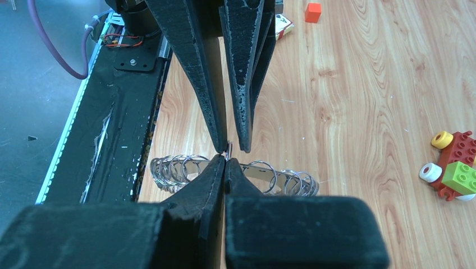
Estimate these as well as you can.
How far away along the pointing direction is the toy at (457, 145) from the gripper fingertips?
0.132 meters

How far is the toy at (457, 145) displaced sideways from the gripper fingers?
0.335 meters to the right

